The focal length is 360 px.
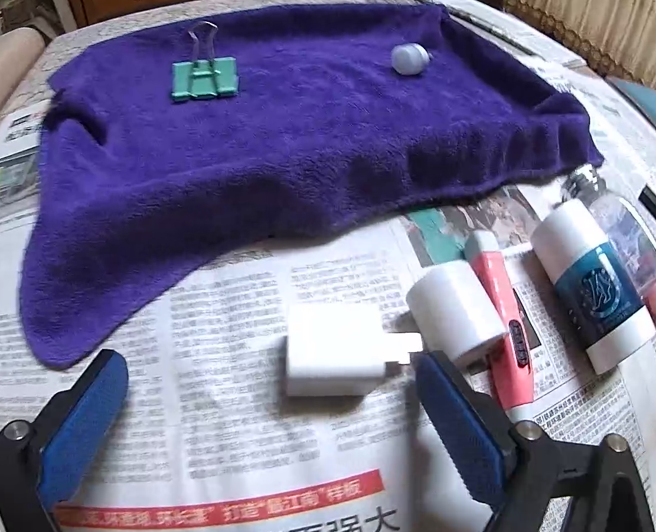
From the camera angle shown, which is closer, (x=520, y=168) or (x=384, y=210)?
(x=384, y=210)

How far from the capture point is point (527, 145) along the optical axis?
0.178 metres

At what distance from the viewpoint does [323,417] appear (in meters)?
0.116

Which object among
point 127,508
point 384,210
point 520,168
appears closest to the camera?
point 127,508

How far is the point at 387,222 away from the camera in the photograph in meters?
0.167

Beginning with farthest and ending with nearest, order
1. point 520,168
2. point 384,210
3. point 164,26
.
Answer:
point 164,26 → point 520,168 → point 384,210

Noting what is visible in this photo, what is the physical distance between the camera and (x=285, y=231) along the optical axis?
0.491ft

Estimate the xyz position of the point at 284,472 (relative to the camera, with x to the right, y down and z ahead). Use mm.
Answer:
(-12, 67, 104)

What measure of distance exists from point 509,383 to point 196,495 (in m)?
0.114

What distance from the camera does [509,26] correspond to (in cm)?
43.9

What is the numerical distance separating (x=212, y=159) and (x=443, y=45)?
0.262 meters

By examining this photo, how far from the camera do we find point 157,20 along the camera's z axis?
0.331 meters

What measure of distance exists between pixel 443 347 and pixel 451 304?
1.5 cm

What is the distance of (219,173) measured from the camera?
12.4cm

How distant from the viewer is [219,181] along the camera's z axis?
12.4 cm

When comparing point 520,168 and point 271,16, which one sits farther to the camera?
point 271,16

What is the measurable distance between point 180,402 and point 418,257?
0.113 meters

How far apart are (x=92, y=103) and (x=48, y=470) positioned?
7.88 inches

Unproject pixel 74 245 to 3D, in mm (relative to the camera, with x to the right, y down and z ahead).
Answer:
(-91, -7, 108)

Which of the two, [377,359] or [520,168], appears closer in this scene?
[377,359]

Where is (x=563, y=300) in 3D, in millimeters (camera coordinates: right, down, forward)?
(113, 17, 146)

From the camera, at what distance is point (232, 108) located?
8.03 inches

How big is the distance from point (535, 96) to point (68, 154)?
1.037ft
